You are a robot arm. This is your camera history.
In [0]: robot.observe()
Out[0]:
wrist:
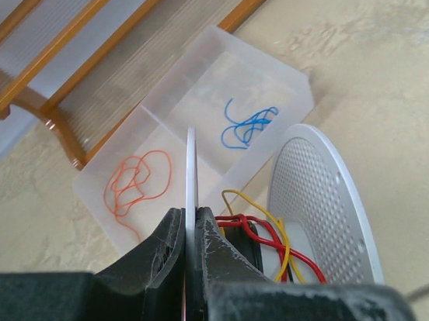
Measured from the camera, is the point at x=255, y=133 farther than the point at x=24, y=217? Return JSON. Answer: {"result": false}
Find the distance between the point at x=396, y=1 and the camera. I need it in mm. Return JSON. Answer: {"result_mm": 413}
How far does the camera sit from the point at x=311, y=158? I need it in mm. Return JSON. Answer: {"result_mm": 176}
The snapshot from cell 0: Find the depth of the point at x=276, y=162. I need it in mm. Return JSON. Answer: {"result_mm": 230}
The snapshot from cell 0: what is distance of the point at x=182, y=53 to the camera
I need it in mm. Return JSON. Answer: {"result_mm": 528}
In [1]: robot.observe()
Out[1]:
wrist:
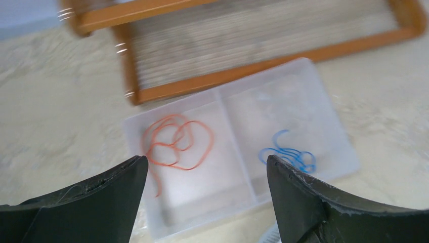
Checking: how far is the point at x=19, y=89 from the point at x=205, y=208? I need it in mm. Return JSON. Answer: {"result_mm": 396}
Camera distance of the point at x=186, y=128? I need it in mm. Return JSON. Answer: {"result_mm": 351}
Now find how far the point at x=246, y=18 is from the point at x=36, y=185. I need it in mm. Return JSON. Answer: {"result_mm": 460}
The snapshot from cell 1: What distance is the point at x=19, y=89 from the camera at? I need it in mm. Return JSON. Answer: {"result_mm": 390}
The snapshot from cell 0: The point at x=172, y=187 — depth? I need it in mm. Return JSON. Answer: {"result_mm": 445}
